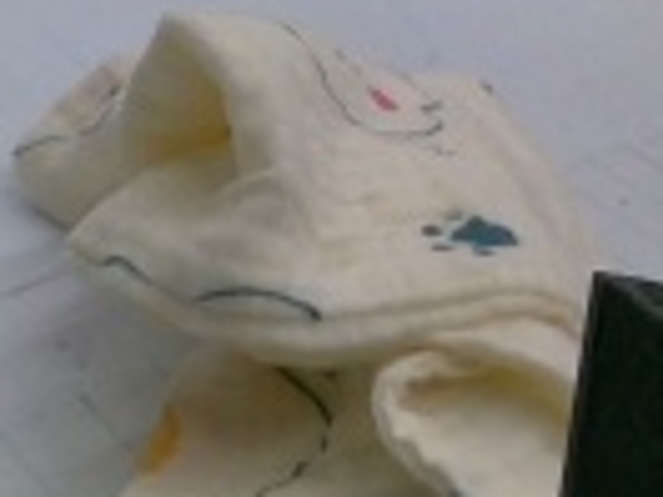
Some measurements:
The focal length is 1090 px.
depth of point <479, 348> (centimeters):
17.6
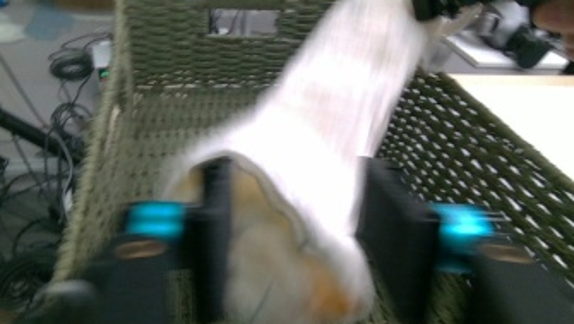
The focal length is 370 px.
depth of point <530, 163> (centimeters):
23.2
